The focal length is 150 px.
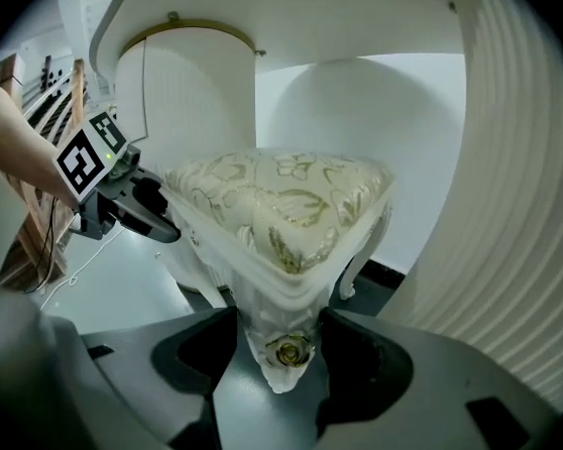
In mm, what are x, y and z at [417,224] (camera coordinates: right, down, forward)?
(419, -7, 379)

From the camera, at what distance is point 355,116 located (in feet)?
1.289

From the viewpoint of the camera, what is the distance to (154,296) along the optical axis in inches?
17.44

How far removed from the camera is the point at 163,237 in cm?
17.2

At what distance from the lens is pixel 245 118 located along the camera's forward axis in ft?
1.154

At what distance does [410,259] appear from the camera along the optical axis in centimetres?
42.2

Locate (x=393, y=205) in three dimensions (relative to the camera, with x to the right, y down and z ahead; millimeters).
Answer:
(351, -65, 413)

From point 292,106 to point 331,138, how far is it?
213 millimetres

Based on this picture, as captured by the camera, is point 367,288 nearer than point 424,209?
No

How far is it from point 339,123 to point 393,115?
0.171 metres

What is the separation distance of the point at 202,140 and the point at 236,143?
8.8 centimetres

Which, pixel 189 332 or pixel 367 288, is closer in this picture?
pixel 189 332

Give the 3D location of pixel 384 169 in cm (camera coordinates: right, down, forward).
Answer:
(30.0, -16.7, 38.3)

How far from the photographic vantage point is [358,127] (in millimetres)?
402

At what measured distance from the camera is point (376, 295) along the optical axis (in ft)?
1.490

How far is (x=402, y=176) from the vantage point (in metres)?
0.368

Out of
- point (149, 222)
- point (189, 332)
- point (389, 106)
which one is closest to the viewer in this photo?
point (189, 332)

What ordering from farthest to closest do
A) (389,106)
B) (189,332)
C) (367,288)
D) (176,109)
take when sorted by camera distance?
(367,288)
(389,106)
(176,109)
(189,332)

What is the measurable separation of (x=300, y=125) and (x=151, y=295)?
0.861 metres

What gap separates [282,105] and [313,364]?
0.879 m

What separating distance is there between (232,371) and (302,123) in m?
0.818

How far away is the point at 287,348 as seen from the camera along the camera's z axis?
0.234 feet

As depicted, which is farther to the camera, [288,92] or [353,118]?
[288,92]
